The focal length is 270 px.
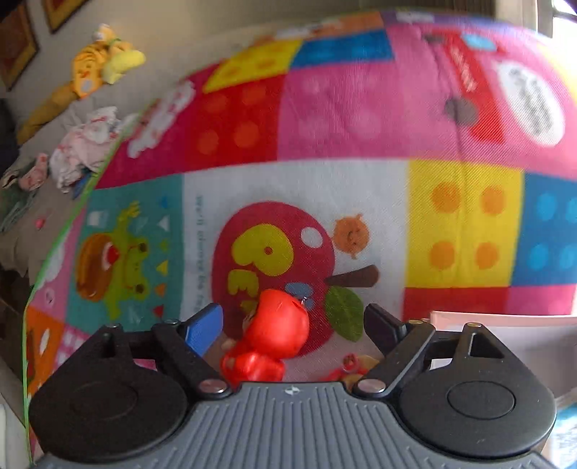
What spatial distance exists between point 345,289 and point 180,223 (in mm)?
163

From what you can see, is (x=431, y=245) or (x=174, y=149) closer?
(x=431, y=245)

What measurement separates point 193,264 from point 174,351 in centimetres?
17.8

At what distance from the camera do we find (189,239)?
0.788 feet

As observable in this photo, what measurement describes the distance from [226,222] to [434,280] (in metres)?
0.176

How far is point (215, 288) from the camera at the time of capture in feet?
0.766

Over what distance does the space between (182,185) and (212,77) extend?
130 mm

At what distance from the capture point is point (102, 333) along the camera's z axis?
0.074 meters

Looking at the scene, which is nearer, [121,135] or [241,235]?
[241,235]

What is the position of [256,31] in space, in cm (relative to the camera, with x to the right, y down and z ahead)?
(-10.4, -61.2, 59.2)

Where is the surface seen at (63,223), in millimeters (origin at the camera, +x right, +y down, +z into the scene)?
(-723, -66, 620)

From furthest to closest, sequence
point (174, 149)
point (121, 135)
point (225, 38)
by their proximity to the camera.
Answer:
point (225, 38) > point (121, 135) > point (174, 149)

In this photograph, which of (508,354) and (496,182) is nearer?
(508,354)

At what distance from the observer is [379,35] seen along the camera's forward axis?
8.01 inches

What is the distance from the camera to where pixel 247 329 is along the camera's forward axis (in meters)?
0.173

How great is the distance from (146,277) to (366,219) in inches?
8.81

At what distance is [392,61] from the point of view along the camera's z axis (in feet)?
0.591

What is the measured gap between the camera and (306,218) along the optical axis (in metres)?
0.204

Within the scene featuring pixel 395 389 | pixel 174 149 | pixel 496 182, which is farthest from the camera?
pixel 174 149

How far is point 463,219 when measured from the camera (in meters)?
0.168

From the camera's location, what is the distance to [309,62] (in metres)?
0.207

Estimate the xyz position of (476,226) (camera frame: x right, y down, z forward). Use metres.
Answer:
(0.137, -0.013, 0.166)

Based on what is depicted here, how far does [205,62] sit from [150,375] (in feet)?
2.873
